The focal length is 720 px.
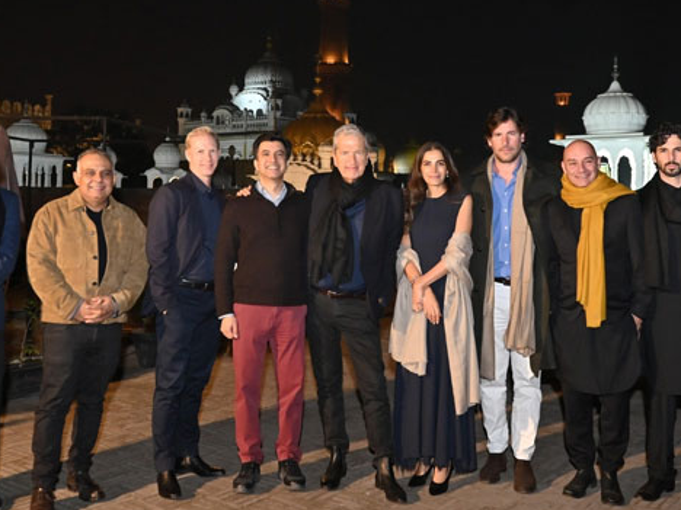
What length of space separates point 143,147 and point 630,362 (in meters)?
74.7

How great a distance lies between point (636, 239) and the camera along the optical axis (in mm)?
4249

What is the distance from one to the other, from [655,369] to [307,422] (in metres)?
2.99

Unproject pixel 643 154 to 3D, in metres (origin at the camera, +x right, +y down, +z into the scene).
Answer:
(13.21, -4.37, 30.70)

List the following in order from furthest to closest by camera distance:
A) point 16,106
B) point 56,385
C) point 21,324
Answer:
point 16,106
point 21,324
point 56,385

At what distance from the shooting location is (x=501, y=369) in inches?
186

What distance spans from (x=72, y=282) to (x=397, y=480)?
2.41m

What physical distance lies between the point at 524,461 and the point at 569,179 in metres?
1.84

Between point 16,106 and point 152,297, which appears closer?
point 152,297

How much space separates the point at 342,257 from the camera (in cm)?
445

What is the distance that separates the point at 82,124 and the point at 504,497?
78.0m

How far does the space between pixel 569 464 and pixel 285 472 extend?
2030 millimetres

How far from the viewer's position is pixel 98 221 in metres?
4.46

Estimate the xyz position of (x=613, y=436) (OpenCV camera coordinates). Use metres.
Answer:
(1.69, 1.13, 4.39)

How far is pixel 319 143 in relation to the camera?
54.7 metres

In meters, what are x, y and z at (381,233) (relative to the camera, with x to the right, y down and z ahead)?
(0.26, -0.14, 4.46)

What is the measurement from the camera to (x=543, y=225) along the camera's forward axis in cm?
449

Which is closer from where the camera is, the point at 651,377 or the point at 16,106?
the point at 651,377

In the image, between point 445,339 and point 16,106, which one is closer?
point 445,339

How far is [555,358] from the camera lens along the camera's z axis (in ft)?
15.0

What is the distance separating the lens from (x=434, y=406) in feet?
14.9

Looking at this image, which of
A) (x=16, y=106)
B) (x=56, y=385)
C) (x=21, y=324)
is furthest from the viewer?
(x=16, y=106)

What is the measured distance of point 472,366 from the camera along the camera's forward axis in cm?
451
